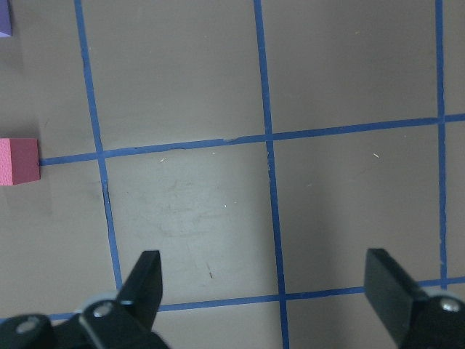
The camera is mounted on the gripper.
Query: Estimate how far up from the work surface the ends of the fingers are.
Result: The tips are 33 cm up.
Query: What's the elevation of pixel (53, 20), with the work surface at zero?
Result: Its height is 0 cm.
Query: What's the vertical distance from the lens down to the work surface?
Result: It's 48 cm up.
